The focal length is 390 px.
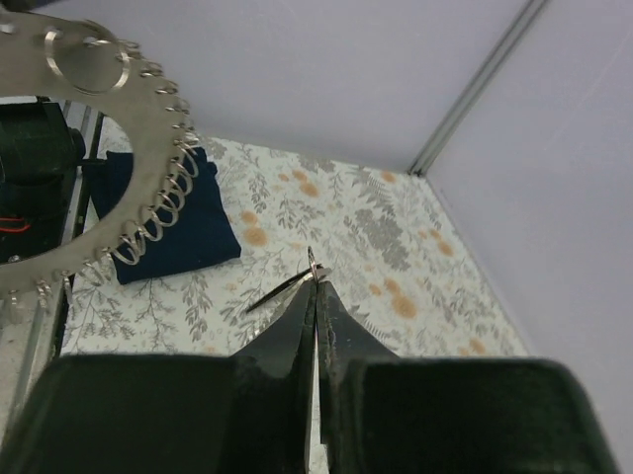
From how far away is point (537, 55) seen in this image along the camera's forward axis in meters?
0.735

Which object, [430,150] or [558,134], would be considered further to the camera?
[430,150]

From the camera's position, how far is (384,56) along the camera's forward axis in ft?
2.492

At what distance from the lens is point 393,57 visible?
2.511ft

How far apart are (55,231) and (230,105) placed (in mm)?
423

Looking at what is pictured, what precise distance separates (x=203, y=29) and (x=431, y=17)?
1.373 feet

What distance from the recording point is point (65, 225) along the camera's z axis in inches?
19.01

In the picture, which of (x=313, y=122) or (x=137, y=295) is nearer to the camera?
(x=137, y=295)

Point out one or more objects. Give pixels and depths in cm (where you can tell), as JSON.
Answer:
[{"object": "dark blue cloth", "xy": [198, 239], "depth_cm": 51.7}, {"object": "key", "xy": [279, 288]}]

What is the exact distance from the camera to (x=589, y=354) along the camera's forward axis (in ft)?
2.013

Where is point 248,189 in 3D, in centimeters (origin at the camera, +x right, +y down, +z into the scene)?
(-12.3, -9.1, 67.2)

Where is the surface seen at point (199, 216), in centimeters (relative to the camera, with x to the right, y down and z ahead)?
(-16.7, -3.4, 53.5)

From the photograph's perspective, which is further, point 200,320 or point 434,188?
point 434,188

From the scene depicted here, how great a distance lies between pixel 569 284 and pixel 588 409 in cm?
74.1

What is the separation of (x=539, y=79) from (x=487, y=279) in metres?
0.398

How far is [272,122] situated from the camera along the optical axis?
817 millimetres

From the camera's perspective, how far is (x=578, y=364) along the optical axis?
627 mm

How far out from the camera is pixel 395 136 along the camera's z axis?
3.022 ft
